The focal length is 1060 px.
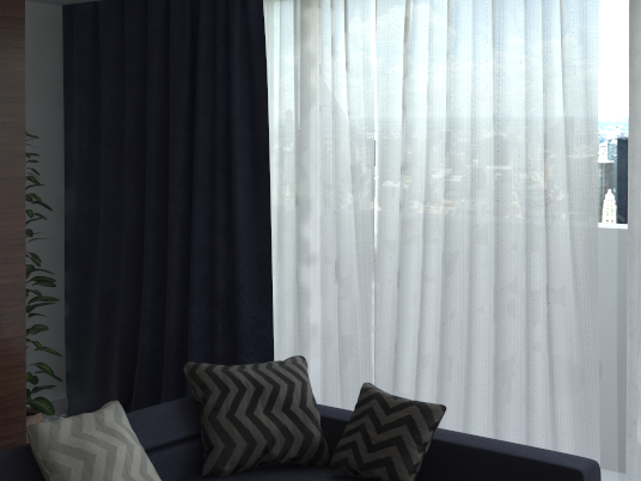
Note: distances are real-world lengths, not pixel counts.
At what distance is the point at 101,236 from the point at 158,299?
55 centimetres

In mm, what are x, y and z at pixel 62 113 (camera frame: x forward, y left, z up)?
(6409, 1598, 787)

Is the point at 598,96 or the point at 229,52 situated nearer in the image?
the point at 598,96

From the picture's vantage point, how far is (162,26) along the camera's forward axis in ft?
19.4

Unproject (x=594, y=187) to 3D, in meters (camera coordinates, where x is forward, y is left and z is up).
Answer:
(4.65, -1.16, 0.23)

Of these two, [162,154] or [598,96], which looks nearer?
[598,96]

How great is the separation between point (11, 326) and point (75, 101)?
1895 millimetres

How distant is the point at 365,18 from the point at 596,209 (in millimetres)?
1462

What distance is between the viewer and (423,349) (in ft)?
17.1

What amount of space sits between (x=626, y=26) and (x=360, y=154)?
1.39 m

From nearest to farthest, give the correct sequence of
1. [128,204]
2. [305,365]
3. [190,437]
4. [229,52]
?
[190,437] < [305,365] < [229,52] < [128,204]

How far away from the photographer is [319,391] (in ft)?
18.3

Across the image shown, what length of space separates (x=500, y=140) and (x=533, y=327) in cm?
84

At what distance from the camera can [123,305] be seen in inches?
244

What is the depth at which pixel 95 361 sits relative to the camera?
6399 millimetres

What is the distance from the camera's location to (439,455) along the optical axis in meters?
4.45

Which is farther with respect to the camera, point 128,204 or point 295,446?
point 128,204

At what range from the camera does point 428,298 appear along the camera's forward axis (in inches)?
204

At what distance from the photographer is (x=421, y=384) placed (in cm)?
522

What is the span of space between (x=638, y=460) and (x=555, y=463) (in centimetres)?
61

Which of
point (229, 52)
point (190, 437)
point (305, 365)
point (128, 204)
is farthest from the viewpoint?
point (128, 204)

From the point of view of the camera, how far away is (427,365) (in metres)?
5.22

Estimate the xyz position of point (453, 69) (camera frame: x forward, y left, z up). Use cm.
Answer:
(495, -62, 79)
